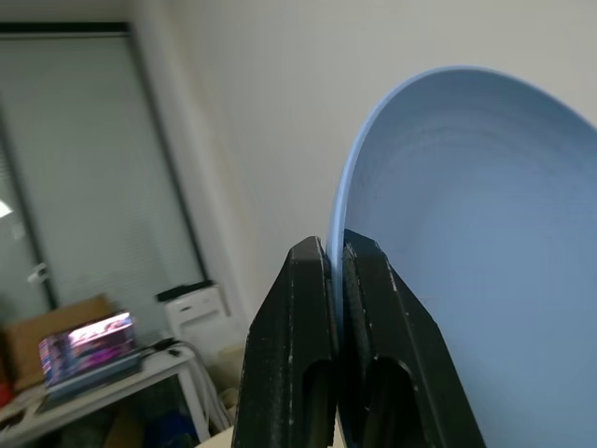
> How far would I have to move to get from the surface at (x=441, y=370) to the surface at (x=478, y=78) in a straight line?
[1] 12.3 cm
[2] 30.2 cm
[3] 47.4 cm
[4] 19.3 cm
1
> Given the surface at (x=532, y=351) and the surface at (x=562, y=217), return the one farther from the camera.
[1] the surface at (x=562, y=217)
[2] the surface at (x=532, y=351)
1
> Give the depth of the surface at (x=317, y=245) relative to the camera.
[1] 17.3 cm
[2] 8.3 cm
2
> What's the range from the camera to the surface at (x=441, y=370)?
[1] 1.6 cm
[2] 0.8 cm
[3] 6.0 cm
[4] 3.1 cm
3
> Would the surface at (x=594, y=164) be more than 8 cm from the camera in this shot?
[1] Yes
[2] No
1
